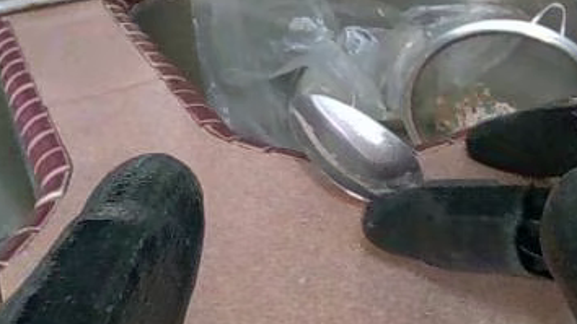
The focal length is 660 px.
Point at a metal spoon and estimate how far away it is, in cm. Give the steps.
Position in the image: (344, 142)
Edge pixels: (330, 178), (373, 119)
Size in the image = √((373 - 330)² + (178 - 119)²) = 73 px
True size ≈ 2.9 cm
Depth = focal length · true size / size in the image = 660 · 2.9 / 73 = 26.2 cm
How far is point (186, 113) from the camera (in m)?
0.32
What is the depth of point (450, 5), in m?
0.66
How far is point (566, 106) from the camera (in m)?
0.23
